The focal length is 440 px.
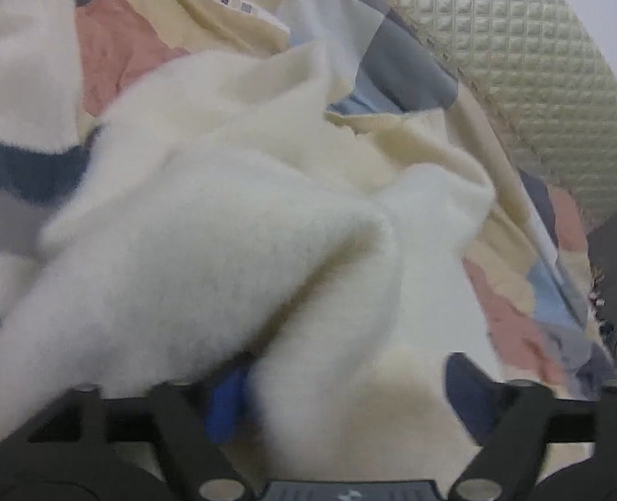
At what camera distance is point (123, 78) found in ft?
1.095

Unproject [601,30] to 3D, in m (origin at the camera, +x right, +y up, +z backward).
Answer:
(0.878, 0.698, -1.015)

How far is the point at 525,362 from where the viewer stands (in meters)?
0.523

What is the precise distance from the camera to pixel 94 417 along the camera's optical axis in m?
0.081

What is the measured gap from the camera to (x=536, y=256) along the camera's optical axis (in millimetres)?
773

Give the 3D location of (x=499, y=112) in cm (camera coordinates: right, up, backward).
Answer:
(53.8, 40.3, -114.0)

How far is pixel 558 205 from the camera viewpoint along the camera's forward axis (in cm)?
101.7

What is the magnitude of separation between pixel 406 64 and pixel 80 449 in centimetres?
73.5

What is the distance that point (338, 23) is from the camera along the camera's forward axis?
664 mm

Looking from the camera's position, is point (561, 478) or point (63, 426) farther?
point (63, 426)

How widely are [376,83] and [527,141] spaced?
726 mm

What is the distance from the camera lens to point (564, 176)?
4.121 ft

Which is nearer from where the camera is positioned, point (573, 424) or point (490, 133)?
point (573, 424)

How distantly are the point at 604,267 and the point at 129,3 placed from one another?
1.881m

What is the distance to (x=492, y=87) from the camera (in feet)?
3.593

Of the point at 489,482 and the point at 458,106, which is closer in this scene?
the point at 489,482

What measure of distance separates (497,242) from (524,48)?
662 mm

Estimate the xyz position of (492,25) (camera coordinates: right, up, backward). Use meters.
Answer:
(0.466, 0.601, -0.983)

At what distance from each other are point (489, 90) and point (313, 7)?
672mm

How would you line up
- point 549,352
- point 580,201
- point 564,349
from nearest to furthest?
point 549,352
point 564,349
point 580,201

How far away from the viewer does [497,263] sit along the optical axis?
2.268 ft

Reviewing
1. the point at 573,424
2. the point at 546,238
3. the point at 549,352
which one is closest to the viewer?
the point at 573,424
